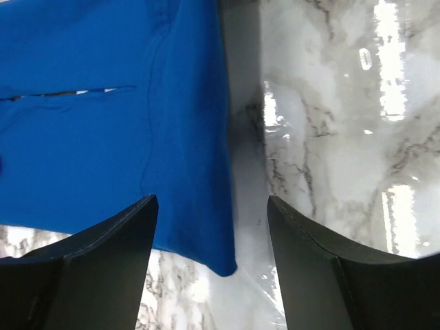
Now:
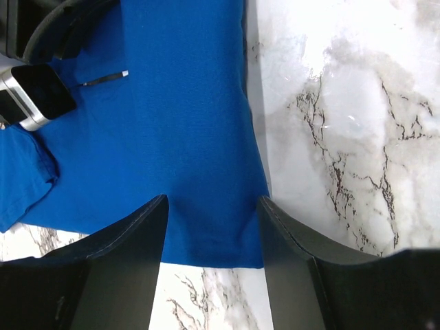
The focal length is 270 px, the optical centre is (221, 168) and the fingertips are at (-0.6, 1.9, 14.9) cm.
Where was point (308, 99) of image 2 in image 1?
[254, 108]
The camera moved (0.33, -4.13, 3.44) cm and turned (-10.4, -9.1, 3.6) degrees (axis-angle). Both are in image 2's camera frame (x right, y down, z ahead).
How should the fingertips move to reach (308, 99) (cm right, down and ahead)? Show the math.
Same point in image 1: (254, 108)
Lens distortion: small
Corrected for the turn = (254, 108) rotated by (10.4, 9.1, -3.6) degrees = (296, 47)
Shift in y = 47 - 99 = -52 px
Pixels from centre = 47 - 168 = -121 px
Depth = (focal length * move down - pixels from centre * move ahead) / shift = (270 * (-4.13) - (-121) * 3.44) / (-52) = (-1115.1 - (-416.24)) / (-52) = -698.86 / (-52) = 13.4 cm
Right of the camera = (x - centre x) * depth / focal length = (308 - 221) * 13.4 / 270 = 4.3 cm
Down from the camera = (y - centre y) * depth / focal length = (99 - 168) * 13.4 / 270 = -3.4 cm
From the fingertips = (right, down, depth) - fingertips = (4.3, -3.4, 13.4) - (-0.6, 1.9, 14.9) = (4.9, -5.3, -1.5) cm
Would the fingertips close on that exact spot? no
